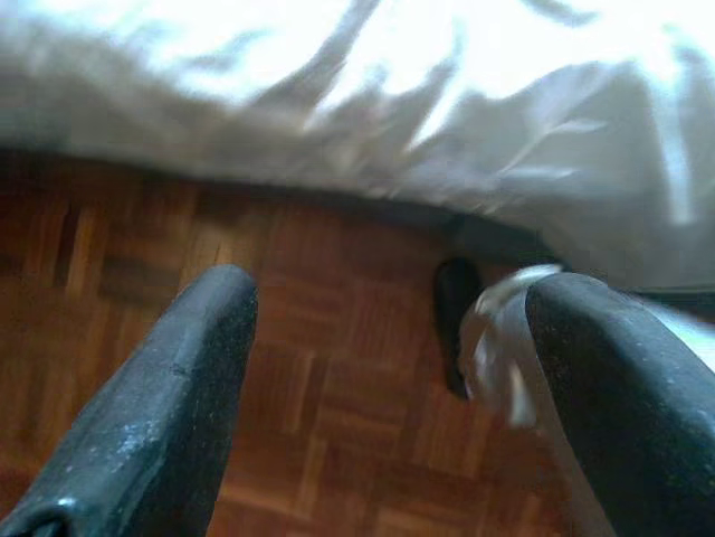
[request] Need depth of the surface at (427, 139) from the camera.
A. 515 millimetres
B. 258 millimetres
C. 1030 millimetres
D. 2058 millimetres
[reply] B. 258 millimetres
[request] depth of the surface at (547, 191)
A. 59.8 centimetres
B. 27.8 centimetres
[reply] B. 27.8 centimetres
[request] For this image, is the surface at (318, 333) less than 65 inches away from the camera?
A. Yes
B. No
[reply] A. Yes
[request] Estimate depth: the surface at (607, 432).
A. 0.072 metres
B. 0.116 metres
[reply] A. 0.072 metres
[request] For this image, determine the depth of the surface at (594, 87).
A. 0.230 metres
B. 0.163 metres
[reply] A. 0.230 metres
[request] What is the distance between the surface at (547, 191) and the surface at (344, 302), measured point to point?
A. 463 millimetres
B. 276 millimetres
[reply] A. 463 millimetres
